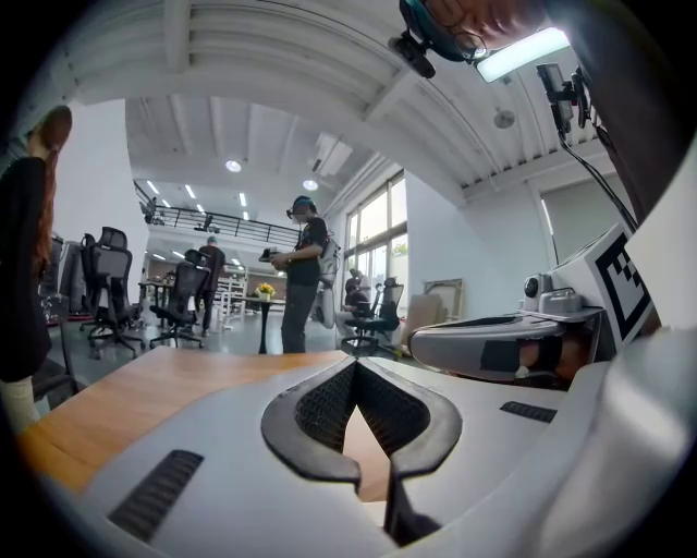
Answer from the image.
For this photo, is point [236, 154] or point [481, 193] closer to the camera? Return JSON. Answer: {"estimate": "point [481, 193]"}
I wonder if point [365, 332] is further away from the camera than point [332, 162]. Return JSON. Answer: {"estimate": false}
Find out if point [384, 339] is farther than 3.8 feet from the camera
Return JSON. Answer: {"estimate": true}
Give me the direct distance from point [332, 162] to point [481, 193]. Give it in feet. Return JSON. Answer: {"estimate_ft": 13.7}
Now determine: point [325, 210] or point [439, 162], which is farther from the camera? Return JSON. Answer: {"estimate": "point [325, 210]"}
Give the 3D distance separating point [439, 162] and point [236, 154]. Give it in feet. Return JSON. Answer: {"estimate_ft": 20.4}
